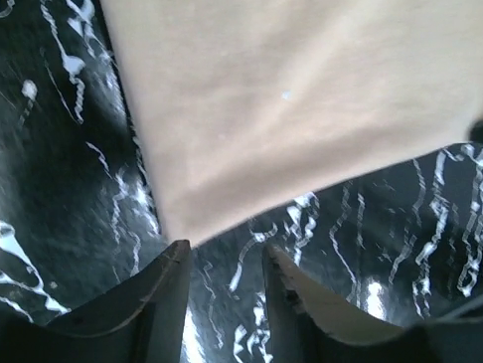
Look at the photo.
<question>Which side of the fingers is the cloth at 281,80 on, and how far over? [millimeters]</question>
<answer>right: 27</answer>
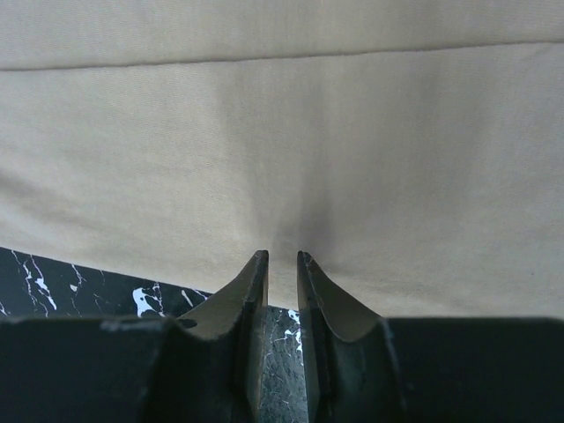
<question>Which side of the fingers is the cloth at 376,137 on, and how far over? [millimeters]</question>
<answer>right: 35</answer>
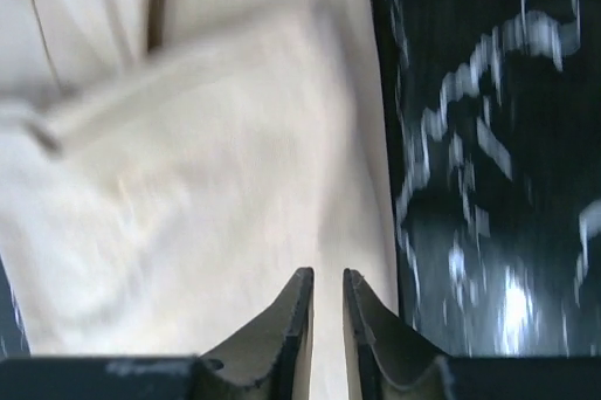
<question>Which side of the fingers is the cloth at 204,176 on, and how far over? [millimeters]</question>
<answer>left: 51</answer>
